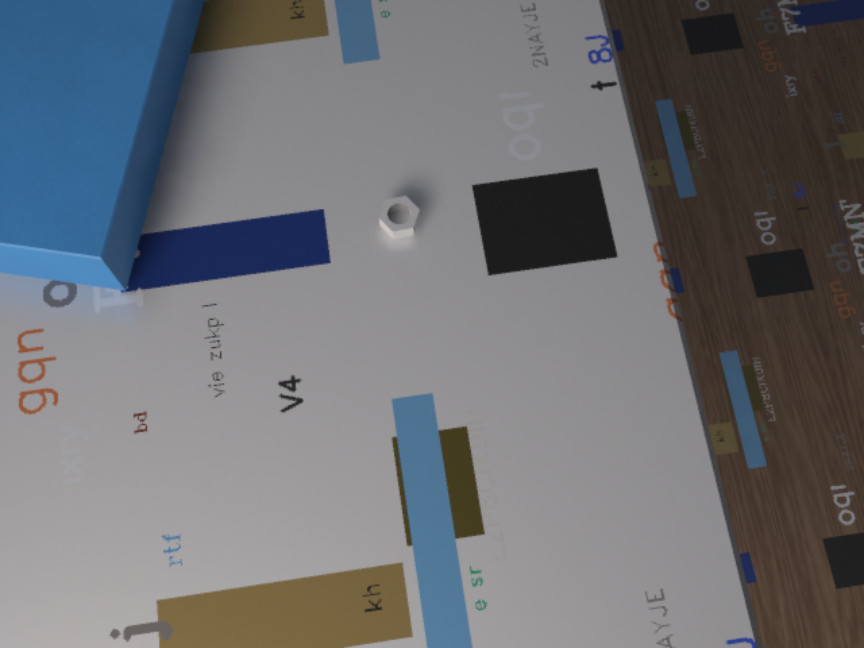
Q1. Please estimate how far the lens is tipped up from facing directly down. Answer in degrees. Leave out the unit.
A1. 20

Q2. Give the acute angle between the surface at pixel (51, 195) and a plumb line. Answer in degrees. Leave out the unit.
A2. 90

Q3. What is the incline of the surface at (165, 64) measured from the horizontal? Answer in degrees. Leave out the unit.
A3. 90

